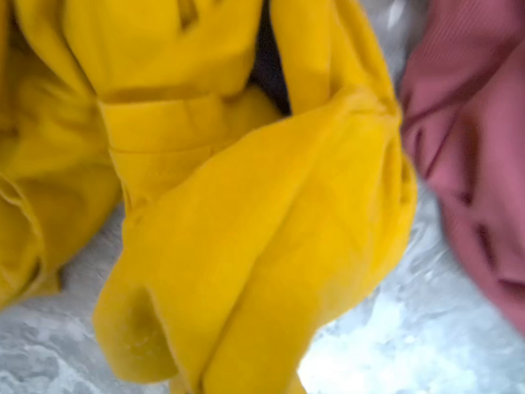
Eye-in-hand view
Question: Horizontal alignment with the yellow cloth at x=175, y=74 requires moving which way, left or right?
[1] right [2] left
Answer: 2

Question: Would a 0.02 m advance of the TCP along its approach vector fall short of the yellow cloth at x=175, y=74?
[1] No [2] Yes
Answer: 2

